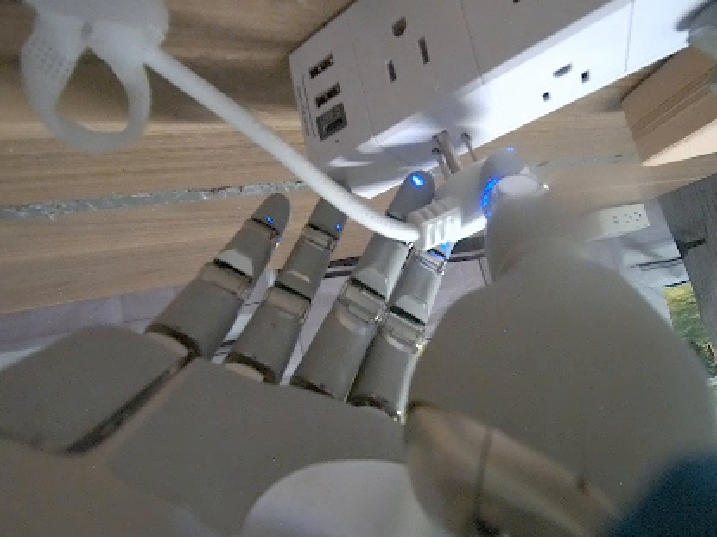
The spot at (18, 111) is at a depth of 147 millimetres.
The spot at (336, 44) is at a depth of 143 millimetres.
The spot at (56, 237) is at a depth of 239 millimetres.
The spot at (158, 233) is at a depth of 267 millimetres.
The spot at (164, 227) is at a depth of 260 millimetres.
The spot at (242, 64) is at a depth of 152 millimetres.
